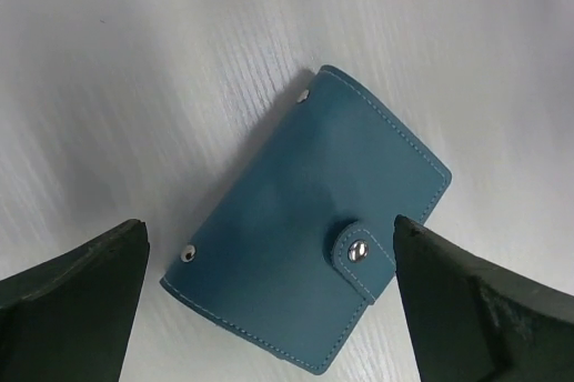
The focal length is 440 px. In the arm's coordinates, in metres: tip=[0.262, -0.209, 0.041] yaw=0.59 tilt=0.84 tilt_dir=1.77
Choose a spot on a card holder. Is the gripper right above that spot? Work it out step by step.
Card holder: pixel (285, 264)
Going straight down, the gripper lands at: (258, 223)
Error right in the image ≈ 0.011 m
Error up in the image ≈ -0.016 m
Image right, in the arm's axes = (cos(yaw), sin(yaw)) = (cos(0.59), sin(0.59)) = (0.831, 0.556)
Image up, in the arm's axes = (-sin(yaw), cos(yaw)) = (-0.556, 0.831)
Move = error right × image right + error up × image up = 0.011 × (0.831, 0.556) + (-0.016) × (-0.556, 0.831) = (0.018, -0.007) m
New position = tip + move = (0.262, -0.209) + (0.018, -0.007) = (0.280, -0.216) m
Distance to move = √(0.018² + (-0.007)²) = 0.019 m
Lined up (within 0.02 m)? 0.019 < 0.02, so yes
